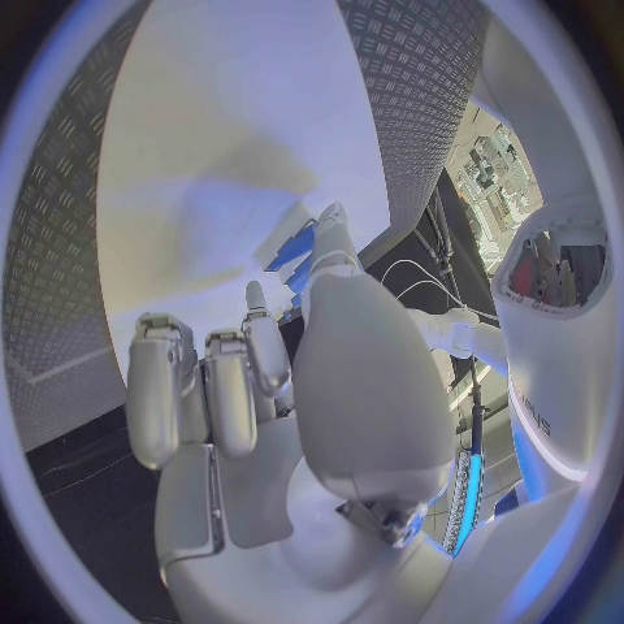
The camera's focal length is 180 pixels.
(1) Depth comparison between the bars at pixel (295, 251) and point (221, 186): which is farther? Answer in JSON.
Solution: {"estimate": "bars at pixel (295, 251)"}
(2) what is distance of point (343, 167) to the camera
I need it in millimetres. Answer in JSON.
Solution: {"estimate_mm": 110}
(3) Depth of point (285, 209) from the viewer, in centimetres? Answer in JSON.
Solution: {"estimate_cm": 11.7}
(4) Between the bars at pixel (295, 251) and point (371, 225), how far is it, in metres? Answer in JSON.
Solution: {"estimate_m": 0.179}
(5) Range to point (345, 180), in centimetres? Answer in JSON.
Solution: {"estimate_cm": 12.4}
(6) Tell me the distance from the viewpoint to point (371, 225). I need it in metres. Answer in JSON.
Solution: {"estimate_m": 0.253}
